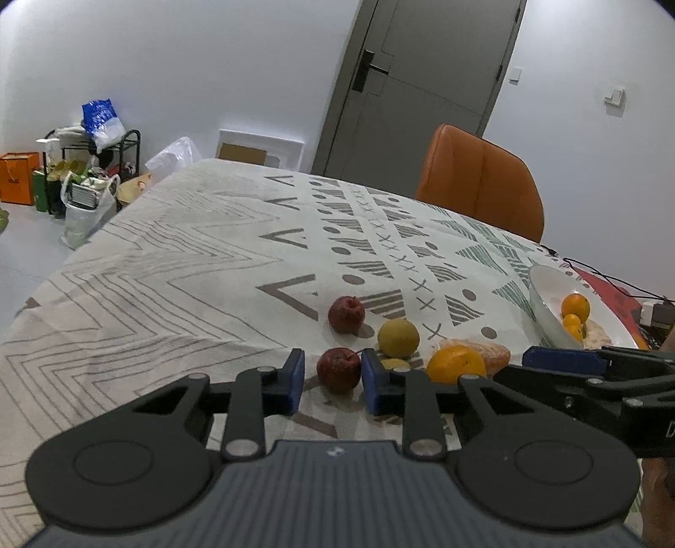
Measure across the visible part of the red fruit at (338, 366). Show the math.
True size ≈ 2.5 cm
Endpoints: (336, 348), (341, 393)
Size in pixels = √((341 - 336)² + (393 - 348)²) = 45 px
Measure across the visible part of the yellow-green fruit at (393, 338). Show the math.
True size ≈ 2.8 cm
Endpoints: (377, 338), (419, 338)
Size in pixels = 419 - 377 = 42 px
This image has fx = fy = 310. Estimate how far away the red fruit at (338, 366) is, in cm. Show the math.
Distance = focal length · true size / size in pixels = 310 · 2.5 / 45 = 17.2 cm
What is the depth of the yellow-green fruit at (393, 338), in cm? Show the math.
Distance = focal length · true size / size in pixels = 310 · 2.8 / 42 = 20.7 cm
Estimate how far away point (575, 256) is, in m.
0.93
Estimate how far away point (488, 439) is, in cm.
5.7
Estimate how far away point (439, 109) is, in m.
1.46
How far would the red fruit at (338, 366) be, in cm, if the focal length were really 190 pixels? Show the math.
Distance = focal length · true size / size in pixels = 190 · 2.5 / 45 = 10.6 cm
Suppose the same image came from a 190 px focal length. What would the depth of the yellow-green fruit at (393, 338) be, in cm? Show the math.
Distance = focal length · true size / size in pixels = 190 · 2.8 / 42 = 12.7 cm
